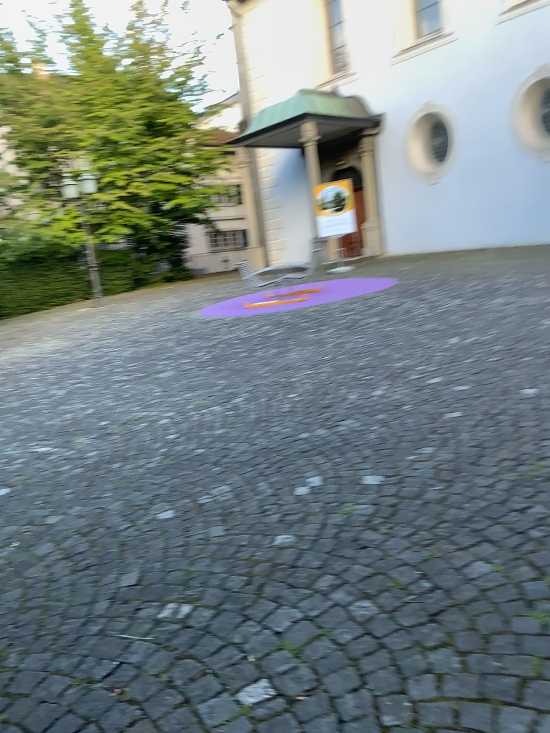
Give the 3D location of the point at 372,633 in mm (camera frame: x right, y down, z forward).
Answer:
(309, 859, 1905)

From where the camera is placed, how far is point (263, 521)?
2830mm

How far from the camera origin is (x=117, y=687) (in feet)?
6.23

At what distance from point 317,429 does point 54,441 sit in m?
2.15

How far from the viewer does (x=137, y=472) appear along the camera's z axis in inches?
147

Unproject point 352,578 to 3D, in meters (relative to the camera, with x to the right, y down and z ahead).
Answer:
(0.29, 0.81, 2.23)

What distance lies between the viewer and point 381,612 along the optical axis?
1997 millimetres

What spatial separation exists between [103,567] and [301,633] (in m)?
1.09

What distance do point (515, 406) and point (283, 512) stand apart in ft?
5.55

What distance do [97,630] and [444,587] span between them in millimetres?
1248

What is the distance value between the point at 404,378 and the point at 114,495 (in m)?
2.39

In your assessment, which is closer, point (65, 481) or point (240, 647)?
point (240, 647)

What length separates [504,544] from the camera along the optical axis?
88.7 inches

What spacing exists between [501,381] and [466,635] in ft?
8.93

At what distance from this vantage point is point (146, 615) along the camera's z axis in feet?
7.36

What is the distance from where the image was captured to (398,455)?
10.8ft

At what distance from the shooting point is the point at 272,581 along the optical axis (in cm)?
232

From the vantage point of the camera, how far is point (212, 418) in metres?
4.54

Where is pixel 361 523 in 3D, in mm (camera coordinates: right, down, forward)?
(377, 716, 2631)
